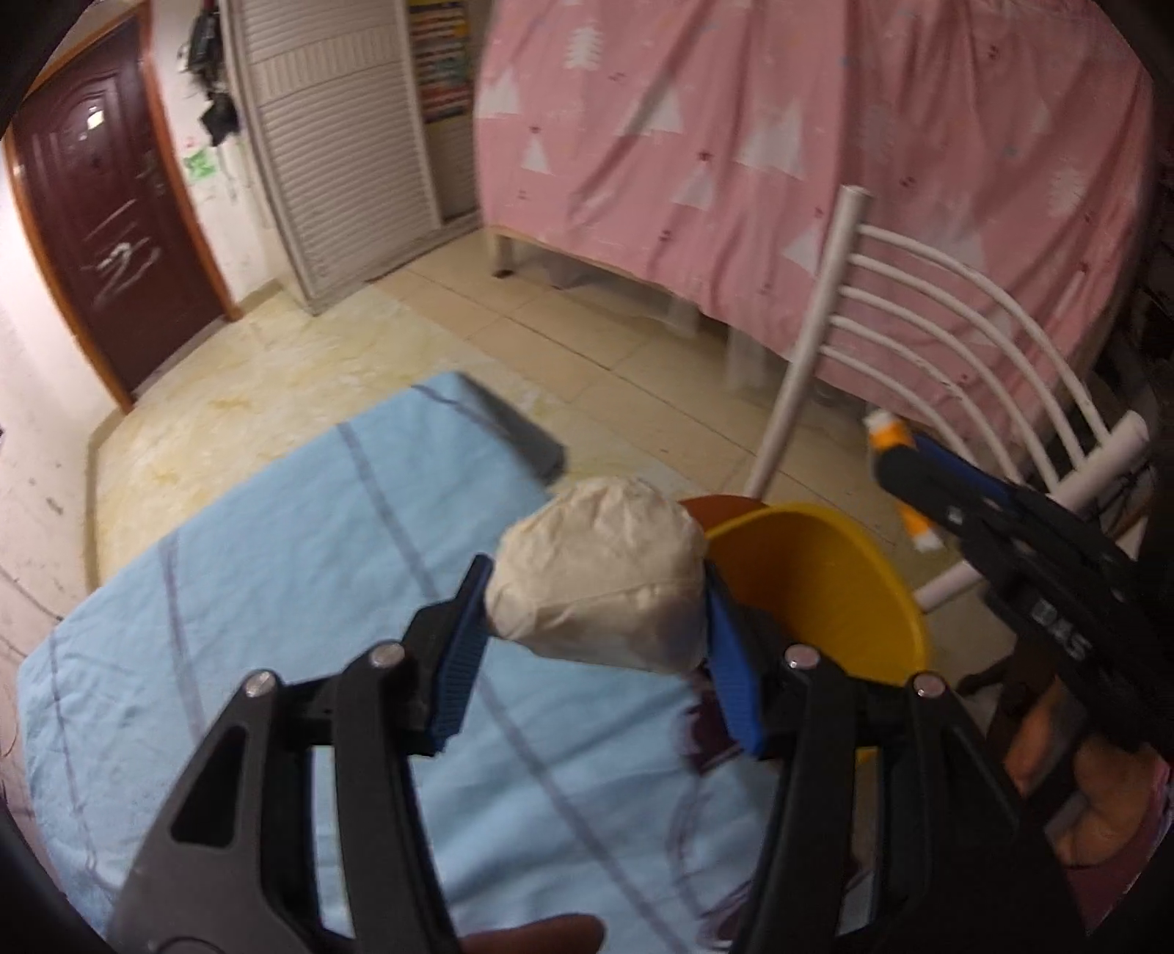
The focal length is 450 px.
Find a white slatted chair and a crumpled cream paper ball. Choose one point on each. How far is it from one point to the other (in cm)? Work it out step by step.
White slatted chair: at (838, 263), depth ~ 37.0 cm
Crumpled cream paper ball: at (599, 577), depth ~ 10.6 cm
Difference in the image plane ~ 33.0 cm
Depth difference = 37.0 - 10.6 = 26.4 cm
Straight-line distance = sqrt(difference in the image plane**2 + depth difference**2) = sqrt(33.0**2 + 26.4**2) = 42.3 cm
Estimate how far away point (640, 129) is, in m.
1.02
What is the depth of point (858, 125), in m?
0.69
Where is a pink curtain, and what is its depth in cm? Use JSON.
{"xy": [808, 147], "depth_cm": 79.6}
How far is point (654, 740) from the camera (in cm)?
15.6
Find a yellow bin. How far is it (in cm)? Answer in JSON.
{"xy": [844, 595], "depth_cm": 35.1}
